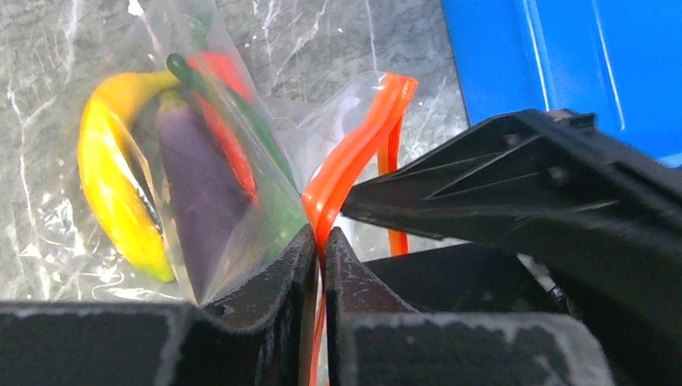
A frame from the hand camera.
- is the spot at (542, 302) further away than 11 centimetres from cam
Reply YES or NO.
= YES.
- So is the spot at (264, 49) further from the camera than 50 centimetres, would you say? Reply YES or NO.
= NO.
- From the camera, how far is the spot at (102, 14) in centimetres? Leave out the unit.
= 31.9
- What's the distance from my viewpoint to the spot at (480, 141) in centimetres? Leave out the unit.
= 16.5
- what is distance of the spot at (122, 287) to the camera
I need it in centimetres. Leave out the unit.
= 30.9
